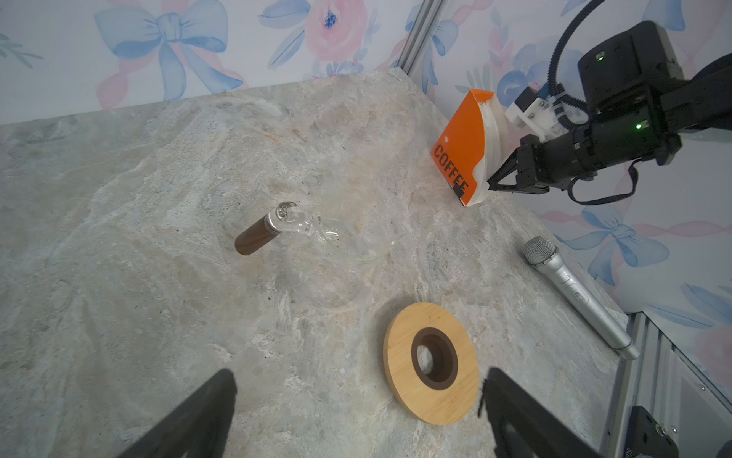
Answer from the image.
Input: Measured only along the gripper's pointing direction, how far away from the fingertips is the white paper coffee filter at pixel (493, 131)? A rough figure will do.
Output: 37 centimeters
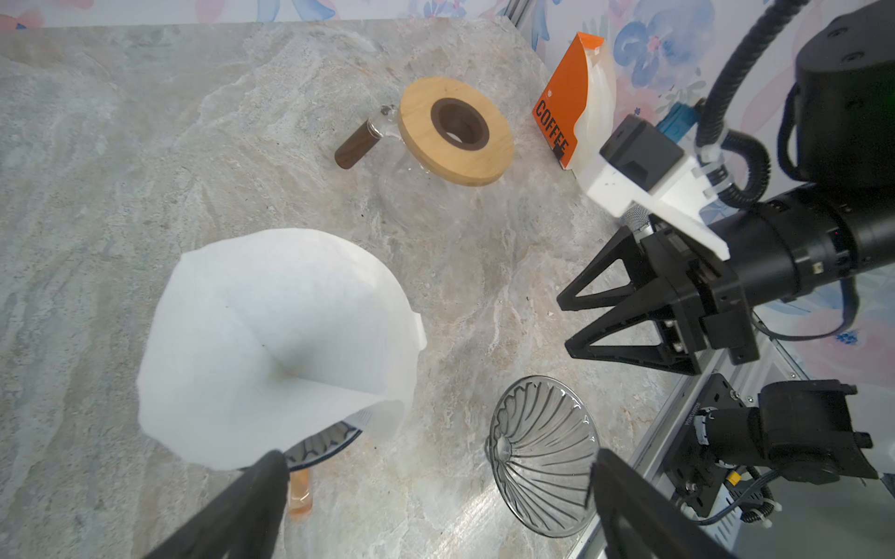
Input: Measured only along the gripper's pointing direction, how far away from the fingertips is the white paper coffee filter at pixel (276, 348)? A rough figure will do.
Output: 9 centimeters
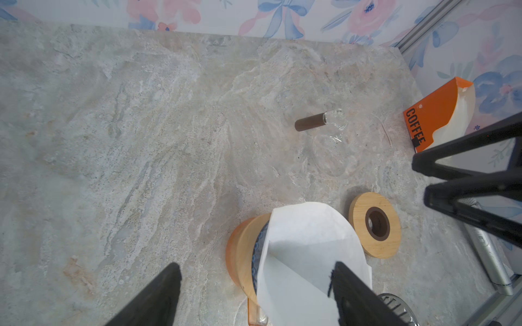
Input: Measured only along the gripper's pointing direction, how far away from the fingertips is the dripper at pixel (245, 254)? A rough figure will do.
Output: 8 centimeters
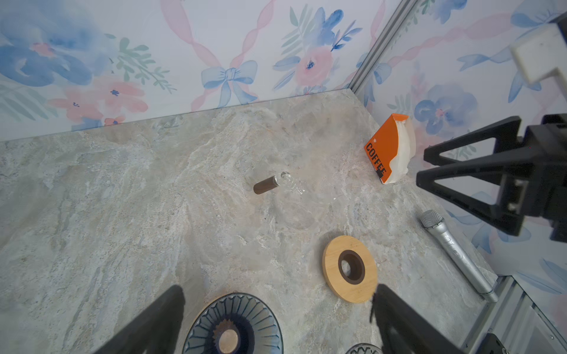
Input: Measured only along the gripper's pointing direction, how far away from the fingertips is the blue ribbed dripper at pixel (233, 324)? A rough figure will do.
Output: 8 centimeters
